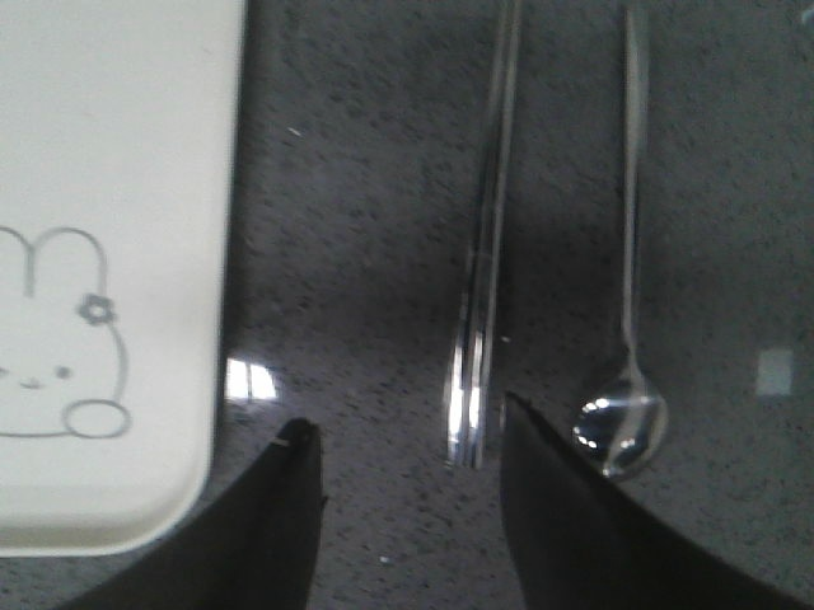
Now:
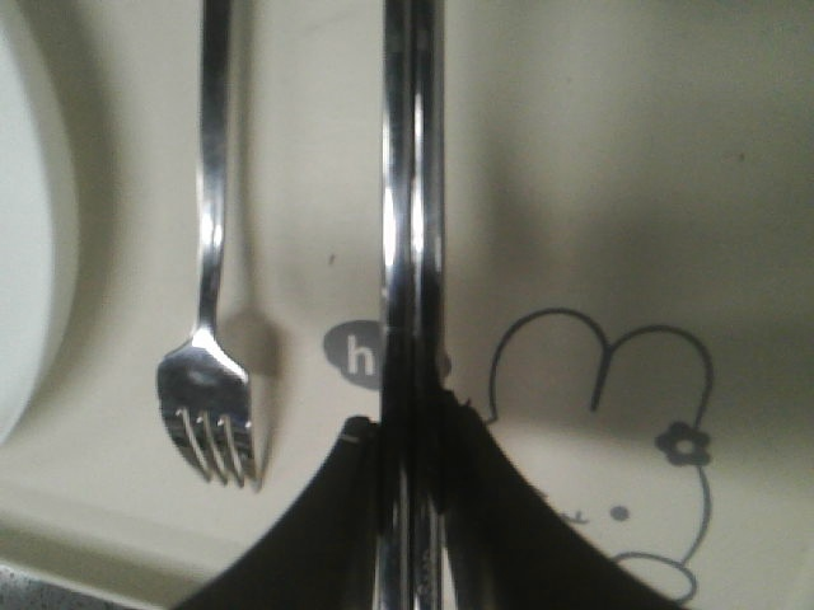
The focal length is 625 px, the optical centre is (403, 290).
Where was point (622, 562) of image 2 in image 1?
[72, 412]
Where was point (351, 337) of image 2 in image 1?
out of view
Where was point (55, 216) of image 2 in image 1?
out of view
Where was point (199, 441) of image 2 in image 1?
out of view
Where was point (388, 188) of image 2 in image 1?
out of view
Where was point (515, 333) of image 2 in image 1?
out of view
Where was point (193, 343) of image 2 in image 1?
out of view
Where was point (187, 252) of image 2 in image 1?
out of view
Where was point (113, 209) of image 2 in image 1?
out of view
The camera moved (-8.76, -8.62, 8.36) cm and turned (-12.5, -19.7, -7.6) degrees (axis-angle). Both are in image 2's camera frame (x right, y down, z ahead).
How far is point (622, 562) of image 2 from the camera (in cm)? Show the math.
Same point in image 1: (72, 412)
Lens distortion: small
Without the rotation = (72, 412) rotated by (12.5, 19.7, 7.6) degrees = (312, 242)
Parallax in y = 242 - 562 = -320 px
Pixels from centre = 242 - 290 = -48 px
Depth = (focal length · move down - pixels from centre · move ahead) / parallax = (625 · (-8.62) - (-48) · 8.36) / (-320) = (-5387.5 - (-401.28)) / (-320) = -4986.22 / (-320) = 15.6 cm
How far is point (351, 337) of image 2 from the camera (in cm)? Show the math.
Same point in image 1: out of view, so can't triangulate
Depth by eye ≈ 15.5 cm
